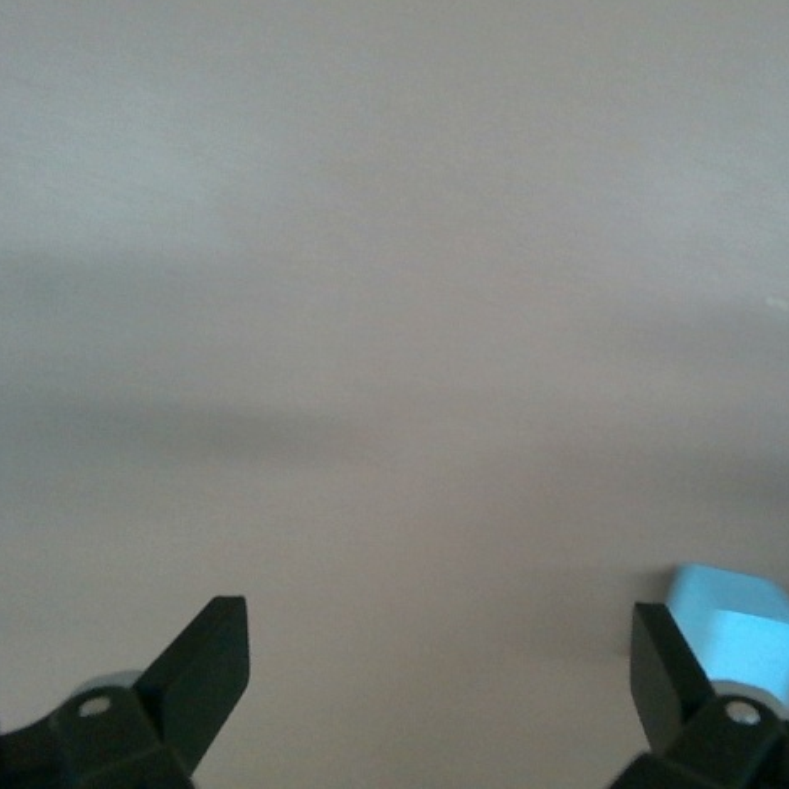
- how much further does the gripper need to advance to be level with the blue block @ (747, 633)
Answer in inches.
= 7.4
- Where is the blue block @ (747, 633) left-right relative to the gripper fingers, and how far, in inches? Use signs: + is right.
= 6.2
